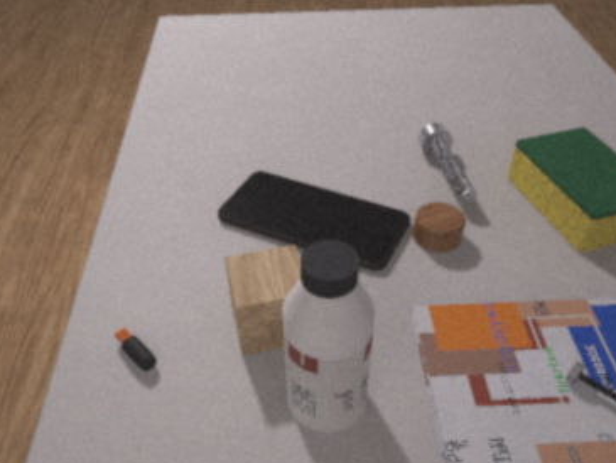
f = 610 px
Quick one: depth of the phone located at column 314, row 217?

around 20.1 inches

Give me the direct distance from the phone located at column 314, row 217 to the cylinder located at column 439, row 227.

around 4.1 inches

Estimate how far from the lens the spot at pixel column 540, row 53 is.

around 29.9 inches

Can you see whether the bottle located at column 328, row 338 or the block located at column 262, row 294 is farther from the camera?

the block

